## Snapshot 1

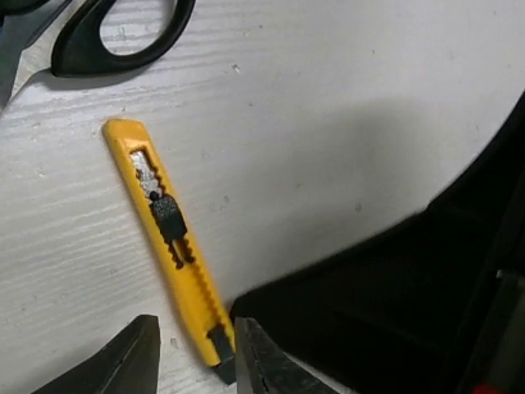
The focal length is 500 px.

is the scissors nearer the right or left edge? left
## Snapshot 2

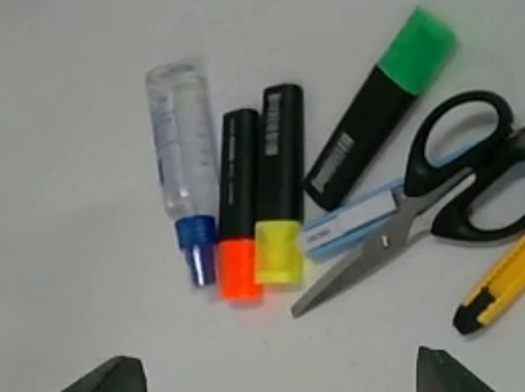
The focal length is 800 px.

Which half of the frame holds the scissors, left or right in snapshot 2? right
